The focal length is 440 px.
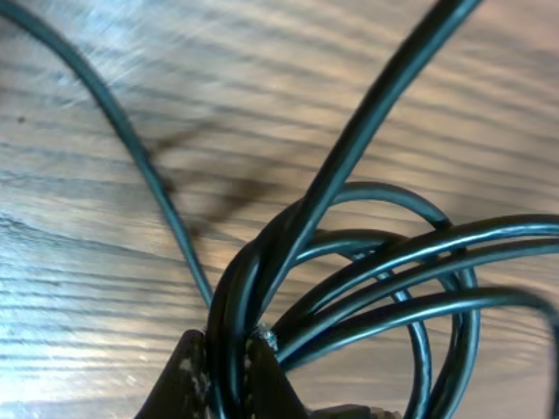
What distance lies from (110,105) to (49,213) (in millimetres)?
33

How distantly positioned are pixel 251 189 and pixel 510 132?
12.7 cm

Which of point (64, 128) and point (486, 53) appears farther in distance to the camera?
point (486, 53)

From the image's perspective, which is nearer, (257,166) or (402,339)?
(257,166)

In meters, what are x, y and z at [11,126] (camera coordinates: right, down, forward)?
(-0.063, -0.020, 0.097)

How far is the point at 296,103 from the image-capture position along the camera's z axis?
13.7 centimetres

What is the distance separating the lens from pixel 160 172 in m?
0.123

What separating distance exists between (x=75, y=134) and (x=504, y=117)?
0.171 m

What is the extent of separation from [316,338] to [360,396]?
14.1 cm

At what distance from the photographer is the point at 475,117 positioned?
18.4 centimetres

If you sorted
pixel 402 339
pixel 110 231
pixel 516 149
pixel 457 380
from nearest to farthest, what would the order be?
pixel 110 231 → pixel 457 380 → pixel 516 149 → pixel 402 339

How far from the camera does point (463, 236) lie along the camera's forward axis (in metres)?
0.125

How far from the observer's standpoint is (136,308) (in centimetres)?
13.9

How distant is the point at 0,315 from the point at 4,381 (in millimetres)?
25

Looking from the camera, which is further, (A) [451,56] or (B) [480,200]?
(B) [480,200]

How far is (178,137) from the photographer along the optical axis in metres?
0.121

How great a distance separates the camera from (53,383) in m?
0.136

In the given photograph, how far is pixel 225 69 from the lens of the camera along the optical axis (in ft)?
0.392

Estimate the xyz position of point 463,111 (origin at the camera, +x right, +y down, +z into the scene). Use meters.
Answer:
(0.071, -0.038, 0.179)

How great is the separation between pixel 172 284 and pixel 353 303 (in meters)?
0.059

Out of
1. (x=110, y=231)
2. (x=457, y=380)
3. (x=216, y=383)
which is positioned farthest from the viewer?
(x=457, y=380)

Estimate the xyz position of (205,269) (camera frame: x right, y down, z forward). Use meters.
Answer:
(-0.025, 0.020, 0.147)

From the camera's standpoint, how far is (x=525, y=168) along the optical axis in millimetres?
221
